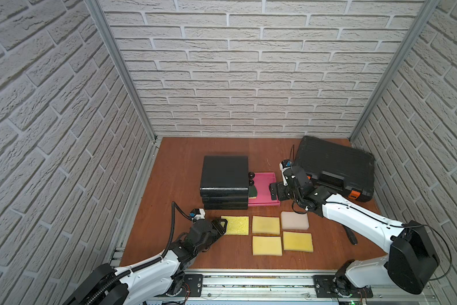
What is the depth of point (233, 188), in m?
0.806
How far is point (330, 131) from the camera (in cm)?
124.0
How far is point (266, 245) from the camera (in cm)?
83.8
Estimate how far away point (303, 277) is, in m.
0.794
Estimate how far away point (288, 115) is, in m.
1.160
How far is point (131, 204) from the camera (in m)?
1.014
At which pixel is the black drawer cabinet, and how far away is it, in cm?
(224, 180), 83.5 cm
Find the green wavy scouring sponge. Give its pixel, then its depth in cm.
(252, 194), 96.6 cm
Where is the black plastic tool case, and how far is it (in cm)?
(349, 171), 100.1 cm
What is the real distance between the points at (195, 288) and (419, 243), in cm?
68.5
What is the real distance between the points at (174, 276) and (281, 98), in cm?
90.6
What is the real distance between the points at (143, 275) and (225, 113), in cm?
86.1
